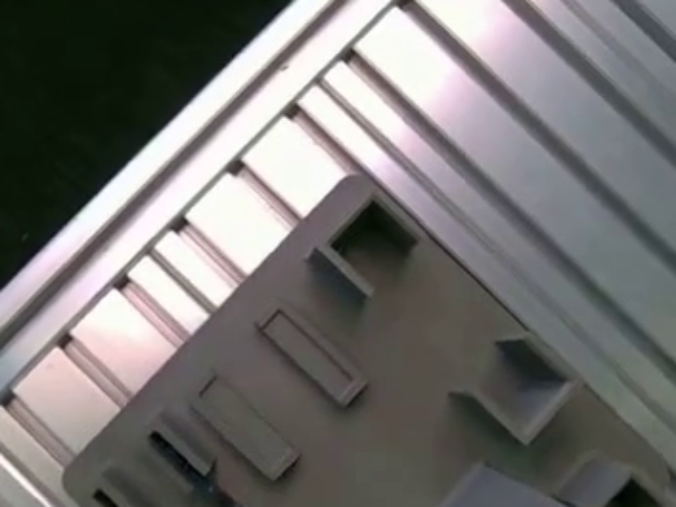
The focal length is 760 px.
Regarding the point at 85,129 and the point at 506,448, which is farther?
the point at 85,129

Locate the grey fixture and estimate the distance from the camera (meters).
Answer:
(431, 450), 0.361 meters

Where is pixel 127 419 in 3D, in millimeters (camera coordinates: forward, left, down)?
(348, 100, 79)

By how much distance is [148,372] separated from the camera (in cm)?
35.9

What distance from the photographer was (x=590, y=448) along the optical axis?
1.209ft

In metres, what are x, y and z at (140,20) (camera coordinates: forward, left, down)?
(1.211, 0.312, -0.367)

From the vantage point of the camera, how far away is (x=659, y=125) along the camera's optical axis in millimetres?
401

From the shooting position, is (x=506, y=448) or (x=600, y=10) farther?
(x=600, y=10)

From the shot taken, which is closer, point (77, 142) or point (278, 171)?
point (278, 171)

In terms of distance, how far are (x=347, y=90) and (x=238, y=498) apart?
207mm

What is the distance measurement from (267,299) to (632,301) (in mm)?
182

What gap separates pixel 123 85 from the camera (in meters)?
1.19

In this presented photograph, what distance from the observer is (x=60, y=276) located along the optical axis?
1.186 ft

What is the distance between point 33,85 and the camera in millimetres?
1182

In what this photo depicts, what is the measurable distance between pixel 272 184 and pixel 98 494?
0.17 m

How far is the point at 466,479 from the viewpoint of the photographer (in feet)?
1.18

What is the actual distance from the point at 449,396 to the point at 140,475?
15.1cm

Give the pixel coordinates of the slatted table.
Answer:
(663, 83)

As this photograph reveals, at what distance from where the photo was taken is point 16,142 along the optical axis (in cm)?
116.5
